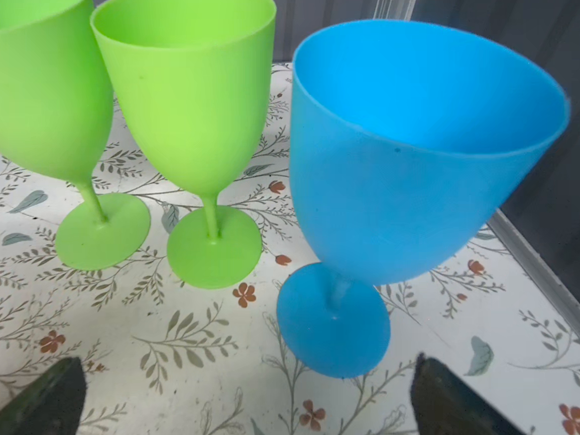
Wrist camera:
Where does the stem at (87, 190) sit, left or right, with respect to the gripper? That's left.
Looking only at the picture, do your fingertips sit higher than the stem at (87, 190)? No.
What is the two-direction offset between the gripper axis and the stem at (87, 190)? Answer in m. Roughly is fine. Move the gripper 0.12 m left and 0.02 m down.
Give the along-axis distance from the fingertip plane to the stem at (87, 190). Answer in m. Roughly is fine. I'd say 0.15 m.
